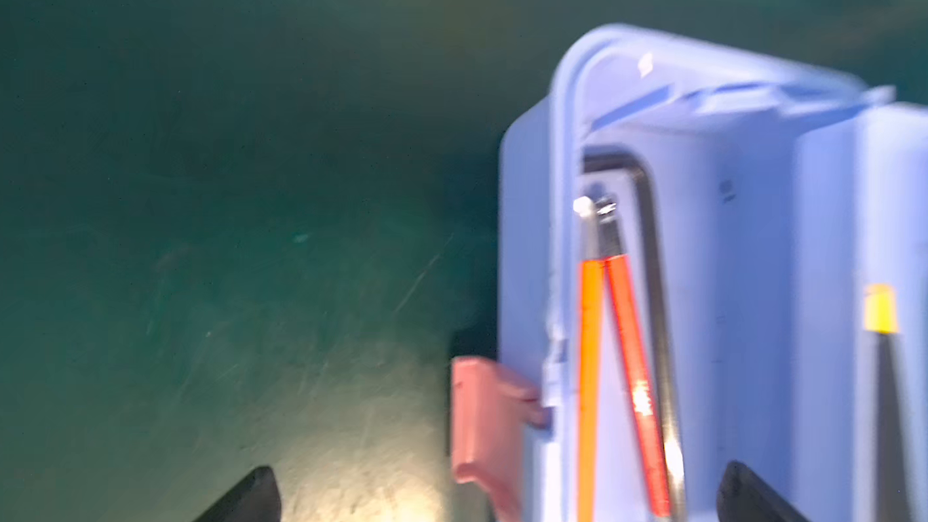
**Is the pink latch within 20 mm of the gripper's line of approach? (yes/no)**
no

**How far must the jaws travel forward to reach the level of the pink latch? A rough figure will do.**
In the gripper's forward direction, the gap from the tips to the pink latch measures 55 mm.

